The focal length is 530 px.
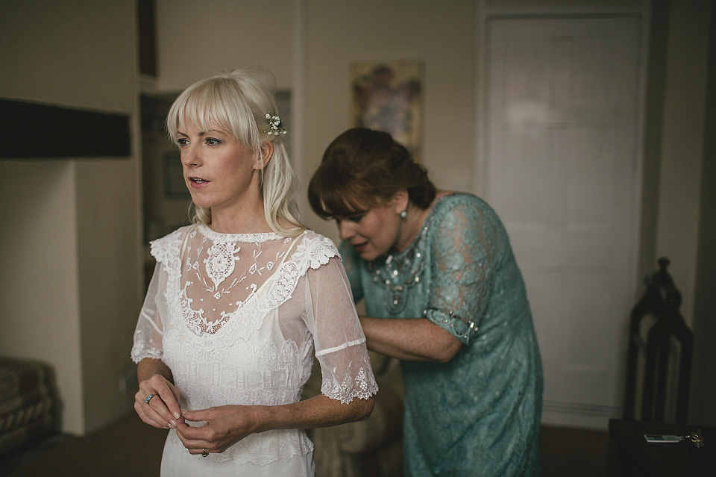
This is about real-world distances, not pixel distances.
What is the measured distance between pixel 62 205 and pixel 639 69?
11.6ft

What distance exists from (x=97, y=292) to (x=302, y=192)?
61.3 inches

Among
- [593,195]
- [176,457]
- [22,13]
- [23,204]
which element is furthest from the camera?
[593,195]

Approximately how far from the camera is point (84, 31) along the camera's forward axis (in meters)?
2.89

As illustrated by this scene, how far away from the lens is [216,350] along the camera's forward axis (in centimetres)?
117

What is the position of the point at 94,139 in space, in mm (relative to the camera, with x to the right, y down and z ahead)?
(-1492, -562, 3010)

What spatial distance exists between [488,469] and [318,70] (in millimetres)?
3046

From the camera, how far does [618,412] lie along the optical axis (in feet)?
11.5

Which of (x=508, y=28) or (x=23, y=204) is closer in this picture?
(x=23, y=204)

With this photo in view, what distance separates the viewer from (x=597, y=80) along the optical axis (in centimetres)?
340

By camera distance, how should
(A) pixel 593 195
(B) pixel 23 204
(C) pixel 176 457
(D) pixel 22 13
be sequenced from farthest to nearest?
(A) pixel 593 195 > (B) pixel 23 204 > (D) pixel 22 13 > (C) pixel 176 457

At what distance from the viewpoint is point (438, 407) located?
5.11 feet

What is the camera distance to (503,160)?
141 inches

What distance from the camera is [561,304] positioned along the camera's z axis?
3.55 metres

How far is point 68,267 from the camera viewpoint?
9.56 ft

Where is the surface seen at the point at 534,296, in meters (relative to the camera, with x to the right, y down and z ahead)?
(1.19, 0.39, 3.59)

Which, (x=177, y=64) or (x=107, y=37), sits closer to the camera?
(x=107, y=37)

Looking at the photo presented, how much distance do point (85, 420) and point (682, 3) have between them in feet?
13.7

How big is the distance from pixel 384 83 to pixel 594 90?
4.49ft

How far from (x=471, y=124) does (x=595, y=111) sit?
0.78 meters

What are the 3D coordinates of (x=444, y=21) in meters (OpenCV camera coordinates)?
(0.58, -1.47, 3.60)

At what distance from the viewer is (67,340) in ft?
9.66

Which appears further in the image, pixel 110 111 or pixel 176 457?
pixel 110 111
